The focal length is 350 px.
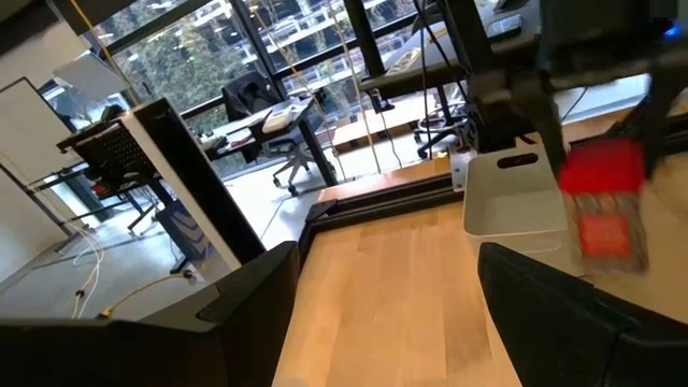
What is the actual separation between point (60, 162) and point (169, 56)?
5.151 feet

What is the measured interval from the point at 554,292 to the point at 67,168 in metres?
4.532

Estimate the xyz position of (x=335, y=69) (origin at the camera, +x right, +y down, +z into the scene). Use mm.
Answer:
(-105, -1173, 3180)

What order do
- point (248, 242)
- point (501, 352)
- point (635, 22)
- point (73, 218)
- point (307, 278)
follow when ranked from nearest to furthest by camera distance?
point (635, 22) < point (501, 352) < point (307, 278) < point (248, 242) < point (73, 218)

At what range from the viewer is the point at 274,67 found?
10.891ft

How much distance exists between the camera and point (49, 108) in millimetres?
3288

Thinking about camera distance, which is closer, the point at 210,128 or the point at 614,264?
the point at 614,264

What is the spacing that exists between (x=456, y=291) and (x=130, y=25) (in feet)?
12.818

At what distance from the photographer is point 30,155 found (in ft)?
11.277

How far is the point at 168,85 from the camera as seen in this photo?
3457mm

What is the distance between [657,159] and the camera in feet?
0.784

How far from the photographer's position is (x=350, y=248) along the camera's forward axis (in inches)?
23.77

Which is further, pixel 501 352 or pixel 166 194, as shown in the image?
pixel 166 194

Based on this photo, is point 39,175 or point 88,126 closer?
point 88,126

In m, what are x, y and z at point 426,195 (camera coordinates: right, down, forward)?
(0.140, -0.004, 0.619)

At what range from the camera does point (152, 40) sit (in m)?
3.259

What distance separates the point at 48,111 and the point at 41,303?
1821 millimetres

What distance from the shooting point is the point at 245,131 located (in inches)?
84.19

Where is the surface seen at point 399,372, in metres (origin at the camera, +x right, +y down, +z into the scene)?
(0.057, 0.192, 0.380)

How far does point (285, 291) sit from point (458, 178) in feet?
1.853

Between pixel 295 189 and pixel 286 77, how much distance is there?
3.715ft

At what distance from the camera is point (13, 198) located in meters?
3.966

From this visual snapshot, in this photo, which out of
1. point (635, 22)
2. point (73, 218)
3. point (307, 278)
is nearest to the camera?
point (635, 22)
